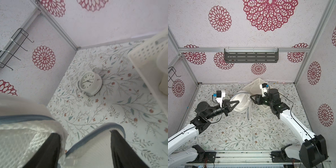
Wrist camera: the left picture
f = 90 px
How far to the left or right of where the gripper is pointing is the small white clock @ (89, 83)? right: 1.8 centimetres
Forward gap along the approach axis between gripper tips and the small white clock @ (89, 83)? 35.1 centimetres
